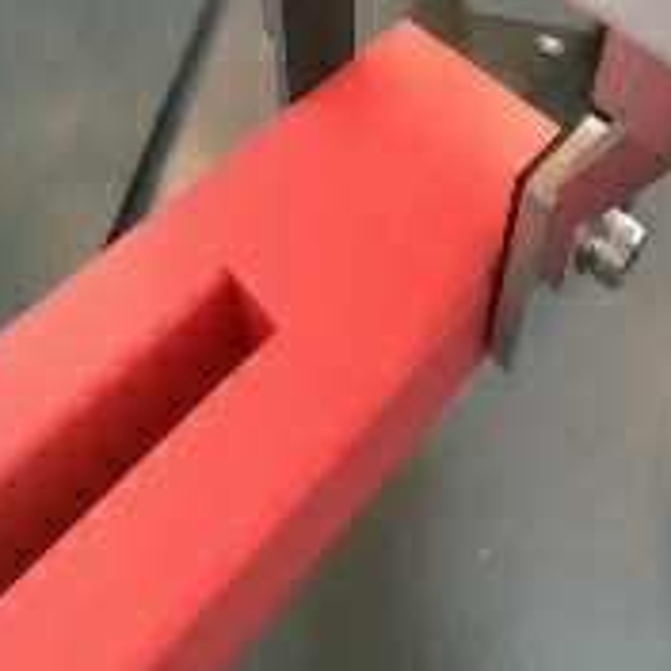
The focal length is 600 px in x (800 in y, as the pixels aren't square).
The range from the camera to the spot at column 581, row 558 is 21 cm.
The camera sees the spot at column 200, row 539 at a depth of 10 cm.
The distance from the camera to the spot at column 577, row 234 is 11 cm.
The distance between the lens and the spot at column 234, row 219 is 14 cm.
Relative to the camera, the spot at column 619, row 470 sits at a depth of 23 cm.
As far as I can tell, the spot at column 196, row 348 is 14 cm from the camera.
